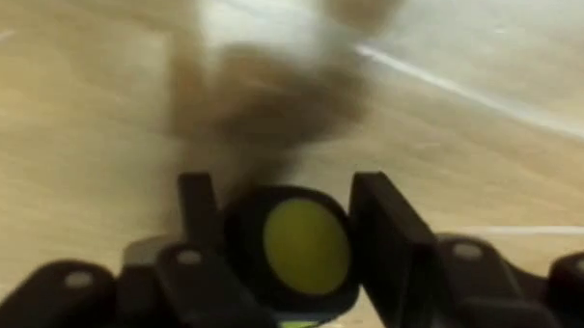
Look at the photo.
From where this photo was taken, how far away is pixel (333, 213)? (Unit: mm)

Around 162 millimeters

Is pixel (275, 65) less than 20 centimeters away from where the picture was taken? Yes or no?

Yes

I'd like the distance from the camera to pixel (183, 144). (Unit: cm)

Around 16.0 centimeters

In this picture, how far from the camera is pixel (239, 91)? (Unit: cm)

Around 14.9 centimeters

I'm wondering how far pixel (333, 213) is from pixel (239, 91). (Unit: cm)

Around 3.5 centimeters

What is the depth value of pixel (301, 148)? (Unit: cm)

Around 16.7 centimeters

